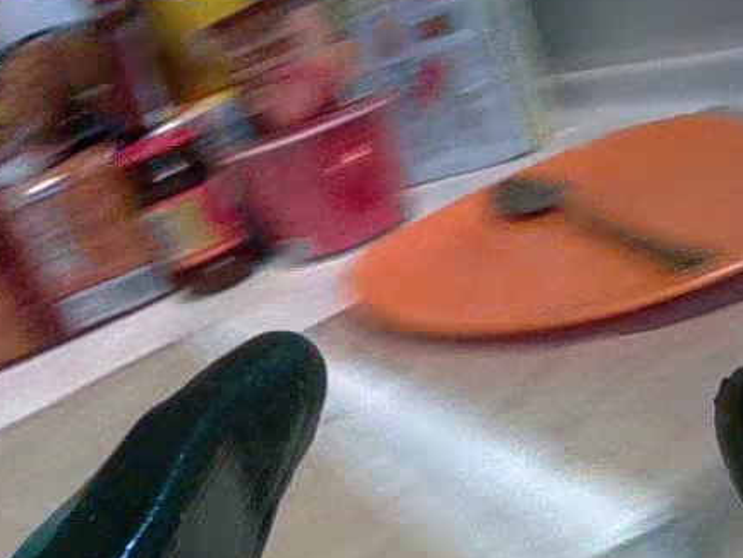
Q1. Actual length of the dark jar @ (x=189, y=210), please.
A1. About 10.5 centimetres.

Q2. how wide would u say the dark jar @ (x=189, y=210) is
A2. About 5.7 centimetres.

